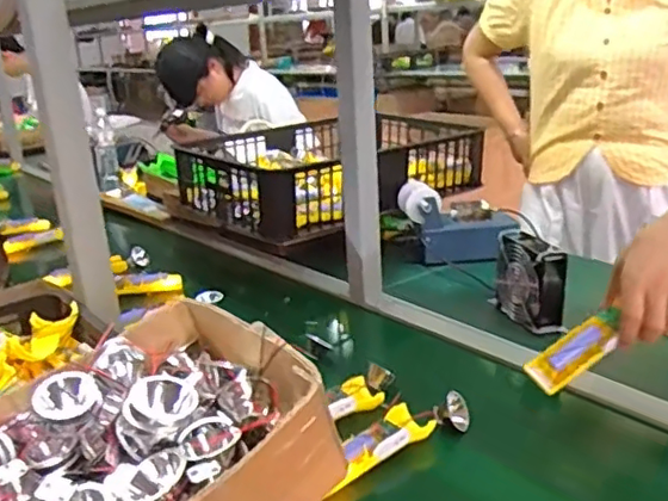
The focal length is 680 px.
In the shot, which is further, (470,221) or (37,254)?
(37,254)

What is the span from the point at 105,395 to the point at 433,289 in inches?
28.45

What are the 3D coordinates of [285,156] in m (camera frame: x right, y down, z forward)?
(-0.107, -0.207, 1.503)

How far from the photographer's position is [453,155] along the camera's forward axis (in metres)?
1.408

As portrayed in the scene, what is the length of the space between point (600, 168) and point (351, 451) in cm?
95.2

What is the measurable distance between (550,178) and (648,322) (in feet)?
2.563

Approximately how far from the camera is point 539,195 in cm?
148.6

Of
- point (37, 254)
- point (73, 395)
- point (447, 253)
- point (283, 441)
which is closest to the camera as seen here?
point (283, 441)

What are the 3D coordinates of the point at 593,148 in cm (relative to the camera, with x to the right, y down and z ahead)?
(52.4, -20.6, 139.9)

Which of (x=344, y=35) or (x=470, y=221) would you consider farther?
(x=470, y=221)

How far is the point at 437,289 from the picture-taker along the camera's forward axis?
1.152 meters

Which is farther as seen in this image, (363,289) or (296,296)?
(296,296)

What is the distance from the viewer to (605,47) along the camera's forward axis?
131.9 centimetres

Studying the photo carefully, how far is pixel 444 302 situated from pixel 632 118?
0.572 meters

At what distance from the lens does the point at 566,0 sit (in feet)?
4.446

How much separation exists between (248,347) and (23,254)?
1.111 meters

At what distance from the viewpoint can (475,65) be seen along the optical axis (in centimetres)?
156.7

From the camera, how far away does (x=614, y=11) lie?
130.4cm

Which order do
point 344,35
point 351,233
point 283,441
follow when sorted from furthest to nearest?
point 351,233, point 344,35, point 283,441

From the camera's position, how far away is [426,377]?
1153 mm

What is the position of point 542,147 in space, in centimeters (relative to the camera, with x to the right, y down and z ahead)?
(44.5, -22.1, 147.6)

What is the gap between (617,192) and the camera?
1.407 metres

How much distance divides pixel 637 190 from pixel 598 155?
103 mm
